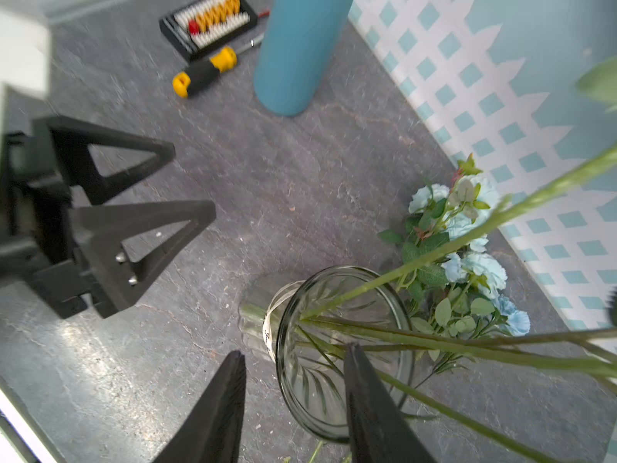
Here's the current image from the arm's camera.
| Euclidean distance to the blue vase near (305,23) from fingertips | 322 mm |
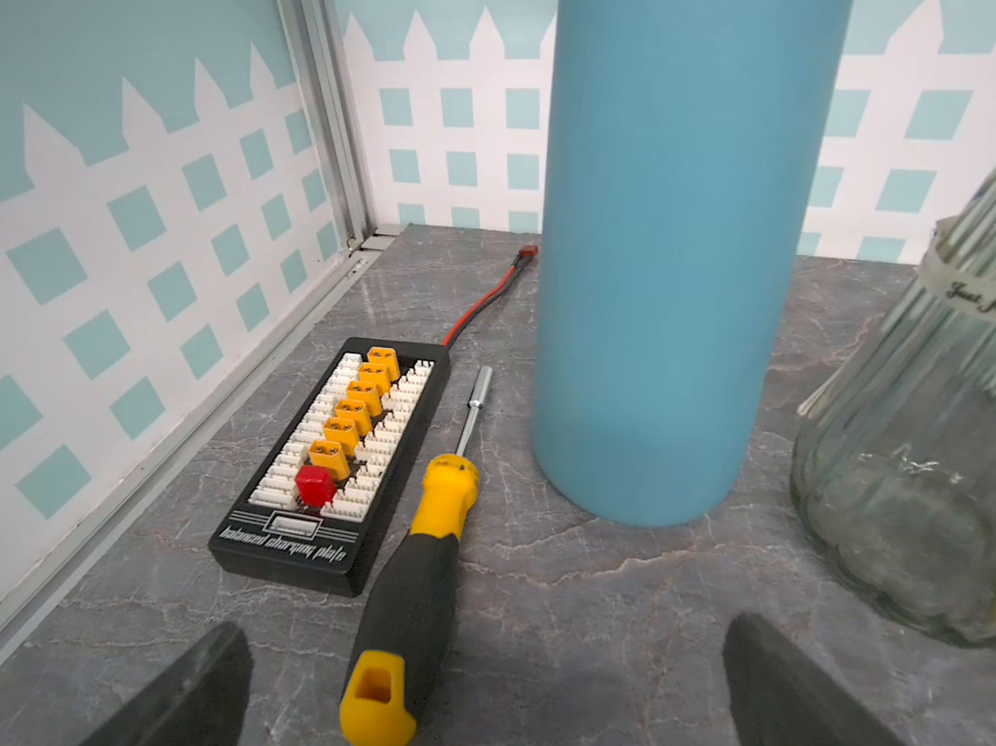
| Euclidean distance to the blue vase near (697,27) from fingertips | 134 mm |
